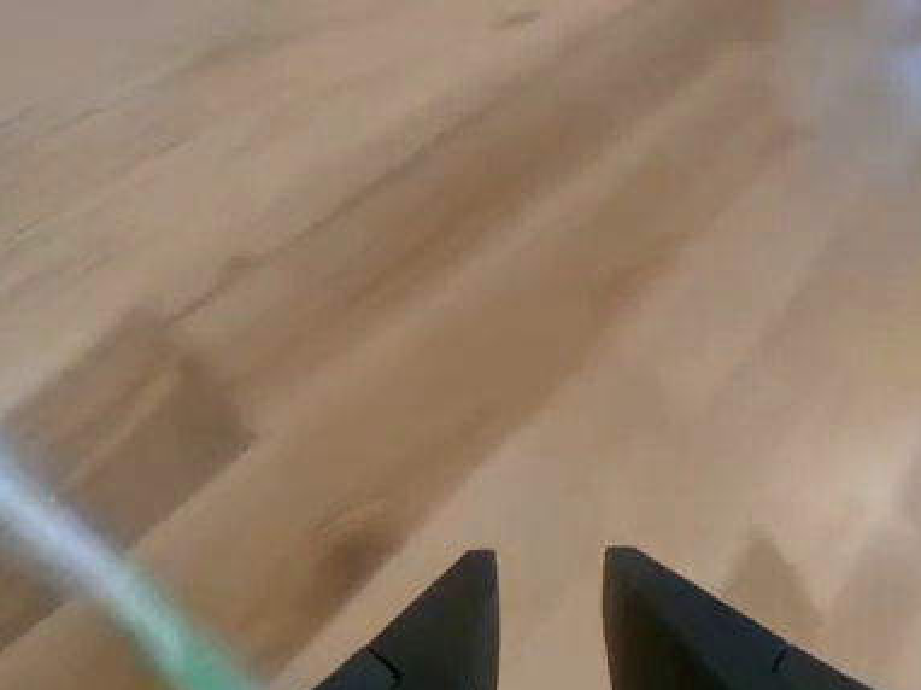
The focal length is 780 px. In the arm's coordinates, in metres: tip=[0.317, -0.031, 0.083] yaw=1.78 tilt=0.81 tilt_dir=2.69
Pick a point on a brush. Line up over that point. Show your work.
Brush: pixel (27, 544)
Spot straight below the gripper: (320, 607)
Offset right in the picture ≈ -0.062 m
Offset up in the picture ≈ 0.010 m
Picture right, in the arm's axes = (cos(yaw), sin(yaw)) = (cos(1.78), sin(1.78)) = (-0.208, 0.978)
Picture up, in the arm's axes = (-sin(yaw), cos(yaw)) = (-0.978, -0.208)
Move = offset right × picture right + offset up × picture up = -0.062 × (-0.208, 0.978) + 0.010 × (-0.978, -0.208) = (0.003, -0.063) m
Goal = tip + move = (0.317, -0.031) + (0.003, -0.063) = (0.320, -0.094) m
Distance to move = √(0.003² + (-0.063)²) = 0.063 m
Lined up already (within 0.02 m)? 0.063 ≥ 0.02, so no
